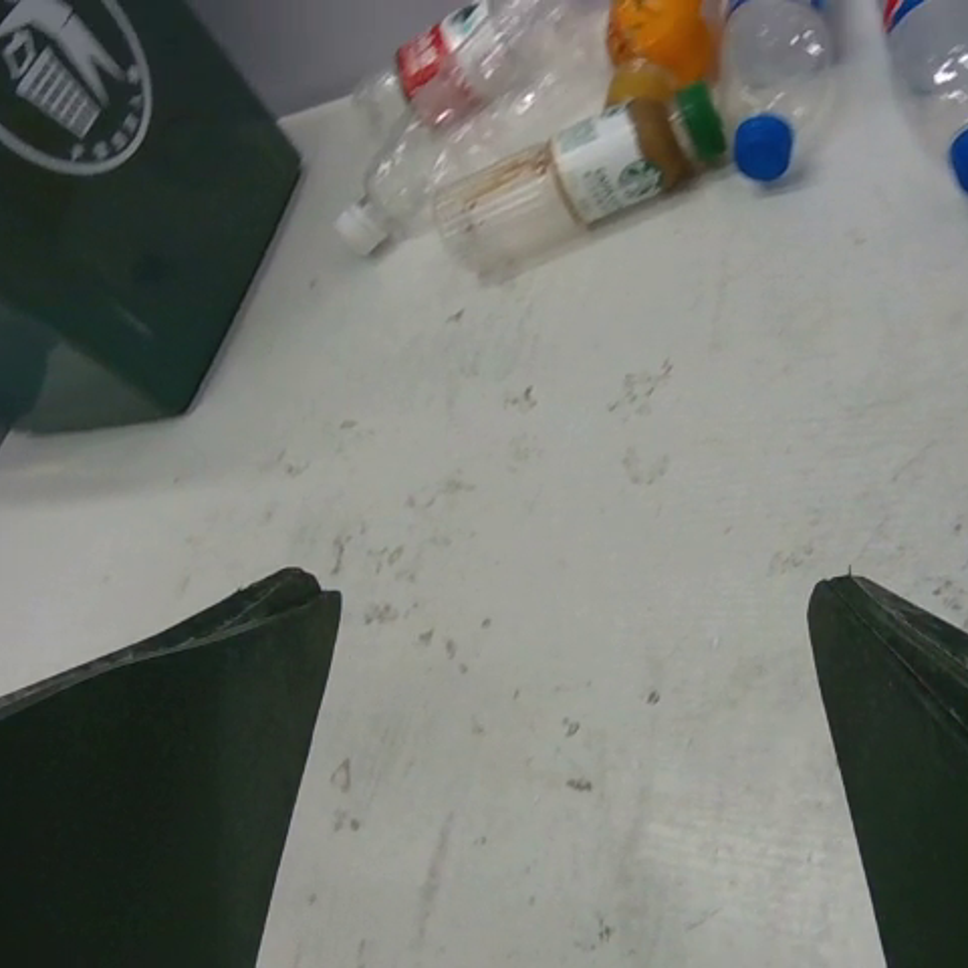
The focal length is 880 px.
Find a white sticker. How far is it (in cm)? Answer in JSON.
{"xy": [608, 176], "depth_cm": 47.6}
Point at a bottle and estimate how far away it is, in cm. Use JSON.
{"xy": [952, 95], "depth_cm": 39.6}
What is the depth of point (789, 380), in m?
0.399
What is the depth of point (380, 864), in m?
0.366
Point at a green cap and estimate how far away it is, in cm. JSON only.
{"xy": [696, 111], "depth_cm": 46.2}
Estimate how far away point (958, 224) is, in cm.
40.1
